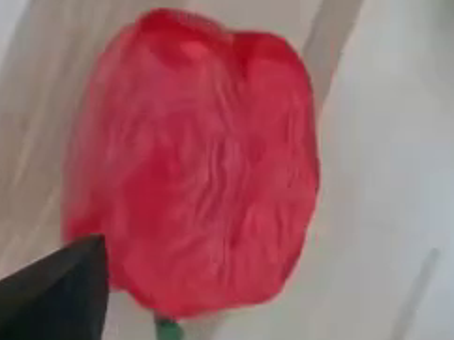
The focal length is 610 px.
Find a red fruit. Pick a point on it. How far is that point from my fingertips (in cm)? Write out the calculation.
Where the fingertips would meet: at (302, 263), depth ≈ 11.0 cm
Red fruit: at (192, 162), depth ≈ 15.0 cm
Forward = object depth - fingertip depth = 15.0 - 11.0 = 4.0 cm
Right of the fingertips ≈ -2.3 cm
Down from the fingertips ≈ -1.8 cm
Total distance = √(forward² + right² + down²) = √(4.0² + (-2.3)² + (-1.8)²) = 5.0 cm
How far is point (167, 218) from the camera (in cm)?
15.0
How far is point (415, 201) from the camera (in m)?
0.238
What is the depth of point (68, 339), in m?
0.088
